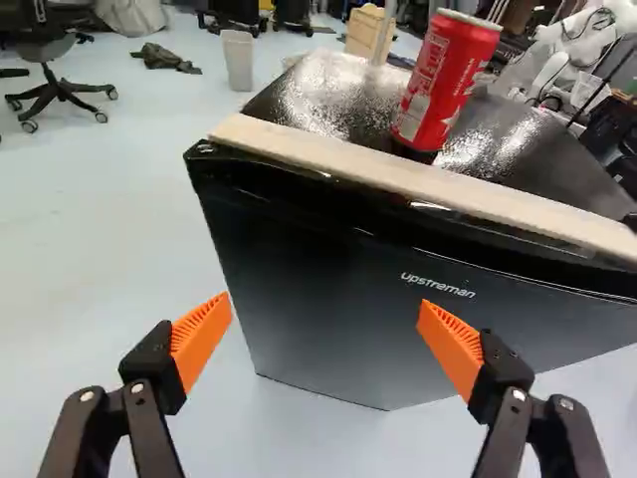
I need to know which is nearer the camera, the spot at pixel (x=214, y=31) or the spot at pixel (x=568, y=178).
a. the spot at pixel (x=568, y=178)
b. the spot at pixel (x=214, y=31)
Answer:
a. the spot at pixel (x=568, y=178)
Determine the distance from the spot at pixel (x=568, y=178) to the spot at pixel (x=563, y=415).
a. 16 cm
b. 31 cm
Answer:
b. 31 cm
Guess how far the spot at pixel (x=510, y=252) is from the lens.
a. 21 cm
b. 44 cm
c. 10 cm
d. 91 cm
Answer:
a. 21 cm
